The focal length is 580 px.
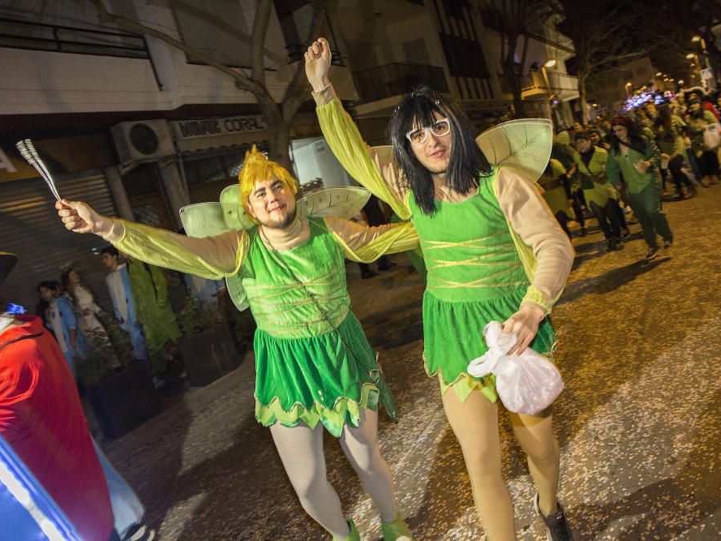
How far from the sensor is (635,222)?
31.9 ft

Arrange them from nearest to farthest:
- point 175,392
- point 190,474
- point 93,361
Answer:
point 190,474 → point 93,361 → point 175,392

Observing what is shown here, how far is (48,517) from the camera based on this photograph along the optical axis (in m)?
1.61

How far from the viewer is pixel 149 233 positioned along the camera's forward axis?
2.38m

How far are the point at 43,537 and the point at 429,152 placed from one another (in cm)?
178

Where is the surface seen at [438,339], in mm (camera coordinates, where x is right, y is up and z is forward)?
(310, -275, 2311)

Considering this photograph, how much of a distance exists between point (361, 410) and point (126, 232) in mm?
1253

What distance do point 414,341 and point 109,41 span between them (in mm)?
8803

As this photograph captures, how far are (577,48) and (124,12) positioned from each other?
28821mm

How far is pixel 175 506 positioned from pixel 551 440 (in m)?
2.74

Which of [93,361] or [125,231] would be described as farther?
[93,361]

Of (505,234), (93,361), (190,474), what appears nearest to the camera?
(505,234)

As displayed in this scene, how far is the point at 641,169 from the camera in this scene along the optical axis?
6.85 metres

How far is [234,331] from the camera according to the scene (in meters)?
7.64

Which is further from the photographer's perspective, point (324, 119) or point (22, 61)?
point (22, 61)

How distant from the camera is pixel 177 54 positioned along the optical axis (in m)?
11.7

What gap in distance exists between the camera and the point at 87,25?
10585 millimetres

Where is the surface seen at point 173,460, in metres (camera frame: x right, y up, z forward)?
(-1.55, -1.57, 4.76)

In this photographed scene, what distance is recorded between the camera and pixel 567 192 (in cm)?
975

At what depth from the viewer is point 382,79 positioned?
2132 cm

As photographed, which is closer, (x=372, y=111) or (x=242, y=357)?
(x=242, y=357)

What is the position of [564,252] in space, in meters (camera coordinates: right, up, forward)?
(0.71, 0.06, 2.03)

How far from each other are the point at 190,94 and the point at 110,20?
354 centimetres
